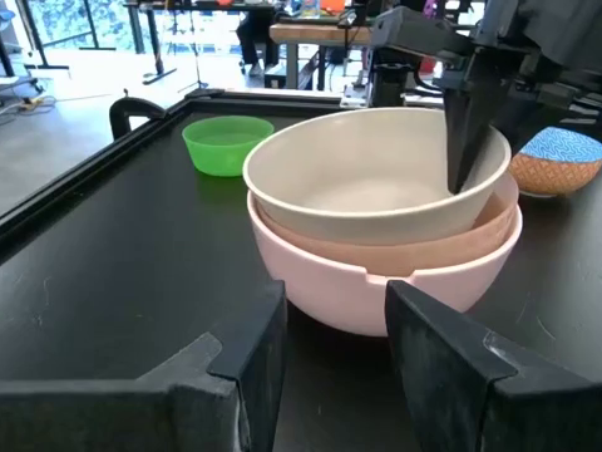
[request] How far back from the lens is pixel (64, 315)?
[reply] Roughly 29.2cm.
[request] Out of pixel (211, 323) and pixel (581, 256), which is closer in?
[reply] Pixel (211, 323).
[request] Can the camera see the pink bowl right now?
[reply] Yes.
[request] What distance separates the pale beige bowl at (369, 188) from the camera? If something is missing from the image, reply None.
[reply] Roughly 34.4cm.
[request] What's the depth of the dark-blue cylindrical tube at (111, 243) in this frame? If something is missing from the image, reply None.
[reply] None
